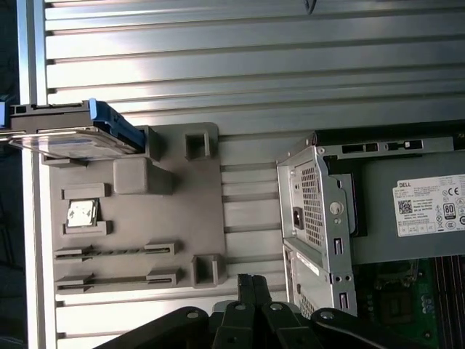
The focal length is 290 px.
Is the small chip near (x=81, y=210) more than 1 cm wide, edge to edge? Yes.
